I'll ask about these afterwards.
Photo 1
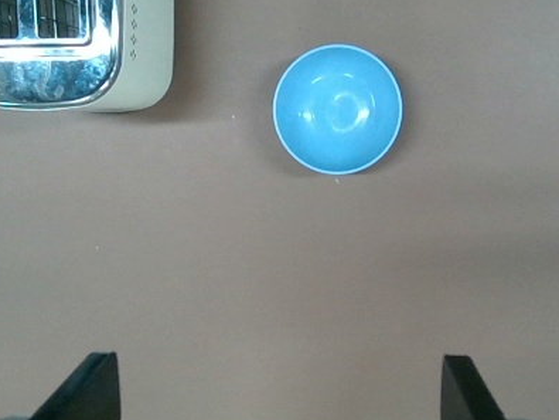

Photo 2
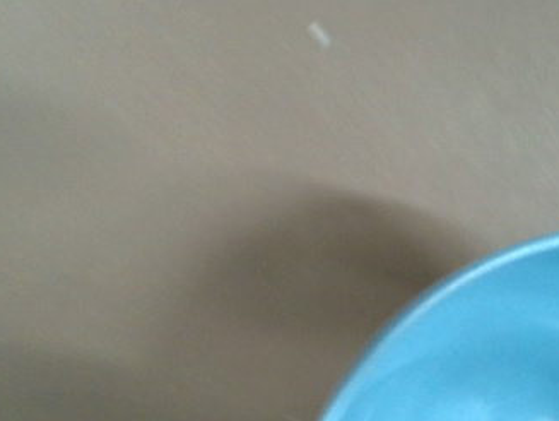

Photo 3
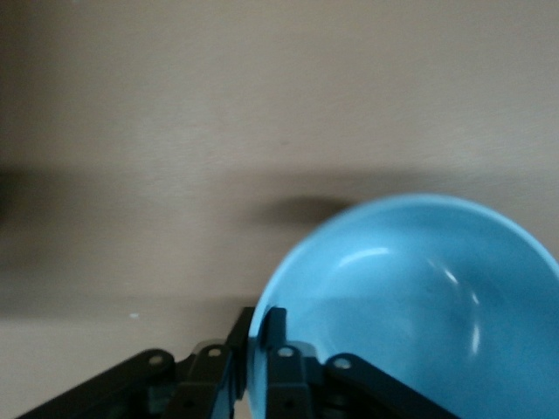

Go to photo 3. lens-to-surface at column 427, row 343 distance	18.1 cm
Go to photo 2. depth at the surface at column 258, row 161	21.0 cm
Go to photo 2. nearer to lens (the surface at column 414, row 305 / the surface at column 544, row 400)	The surface at column 414, row 305
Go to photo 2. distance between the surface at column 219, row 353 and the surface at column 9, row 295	6.6 cm
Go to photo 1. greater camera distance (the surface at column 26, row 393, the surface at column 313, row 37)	The surface at column 26, row 393
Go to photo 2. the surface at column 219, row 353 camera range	21.5 cm
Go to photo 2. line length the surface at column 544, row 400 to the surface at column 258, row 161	11.0 cm
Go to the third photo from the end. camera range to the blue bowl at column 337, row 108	60.7 cm
